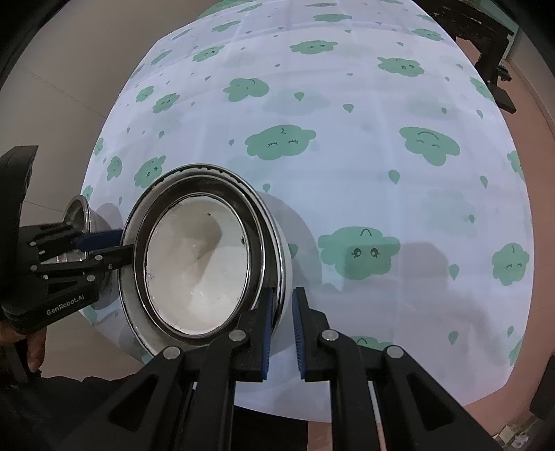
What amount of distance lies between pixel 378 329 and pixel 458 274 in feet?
0.296

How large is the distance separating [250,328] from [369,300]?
116 millimetres

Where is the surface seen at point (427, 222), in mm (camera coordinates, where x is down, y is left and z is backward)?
(-14, -130, -154)

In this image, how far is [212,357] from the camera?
0.062 m

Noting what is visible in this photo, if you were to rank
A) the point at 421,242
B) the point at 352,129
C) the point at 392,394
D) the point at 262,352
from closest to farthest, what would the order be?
the point at 392,394 < the point at 262,352 < the point at 421,242 < the point at 352,129

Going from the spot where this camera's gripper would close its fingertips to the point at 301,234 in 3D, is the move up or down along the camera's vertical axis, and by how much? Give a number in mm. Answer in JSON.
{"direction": "up", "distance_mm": 40}

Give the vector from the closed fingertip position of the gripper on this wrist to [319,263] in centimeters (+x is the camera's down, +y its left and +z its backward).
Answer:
(-1.6, -3.2, -4.7)

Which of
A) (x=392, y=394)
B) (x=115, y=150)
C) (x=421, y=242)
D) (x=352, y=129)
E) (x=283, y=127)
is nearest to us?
(x=392, y=394)

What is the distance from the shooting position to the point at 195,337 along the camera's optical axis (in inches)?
5.42

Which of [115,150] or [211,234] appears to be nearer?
[211,234]

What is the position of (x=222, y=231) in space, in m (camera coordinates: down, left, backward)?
(-0.006, 0.048, -0.173)

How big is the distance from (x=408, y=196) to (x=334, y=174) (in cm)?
7.0

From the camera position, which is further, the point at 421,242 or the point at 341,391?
the point at 421,242

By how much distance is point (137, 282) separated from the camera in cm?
15.4

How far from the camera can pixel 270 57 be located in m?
0.226

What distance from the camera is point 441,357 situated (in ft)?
0.428

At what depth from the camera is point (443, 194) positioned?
152 millimetres

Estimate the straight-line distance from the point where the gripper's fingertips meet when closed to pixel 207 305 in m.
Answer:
0.077

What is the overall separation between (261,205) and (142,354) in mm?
230

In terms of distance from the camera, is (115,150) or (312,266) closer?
(312,266)

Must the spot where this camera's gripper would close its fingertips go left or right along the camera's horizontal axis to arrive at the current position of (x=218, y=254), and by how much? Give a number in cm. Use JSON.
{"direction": "left", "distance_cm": 5.4}

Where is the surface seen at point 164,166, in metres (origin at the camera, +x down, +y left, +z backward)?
(-0.097, 0.153, -0.242)

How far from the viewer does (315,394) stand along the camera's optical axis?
15.2cm

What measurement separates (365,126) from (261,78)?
0.153 meters

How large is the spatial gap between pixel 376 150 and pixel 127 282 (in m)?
0.263

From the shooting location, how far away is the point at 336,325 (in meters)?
0.164

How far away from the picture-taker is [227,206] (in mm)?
147
